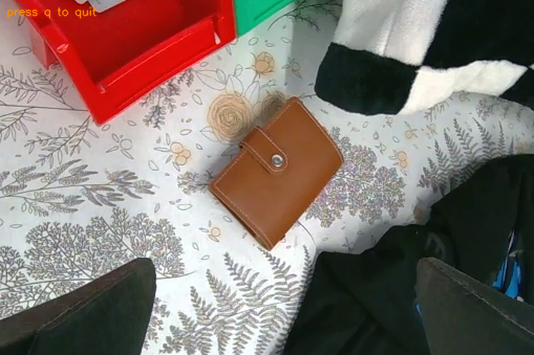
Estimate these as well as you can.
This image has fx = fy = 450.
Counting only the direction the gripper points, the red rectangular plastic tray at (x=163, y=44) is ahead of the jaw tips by 18.9 centimeters.
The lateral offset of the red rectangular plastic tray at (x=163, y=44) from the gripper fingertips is 8.4 centimeters to the left.
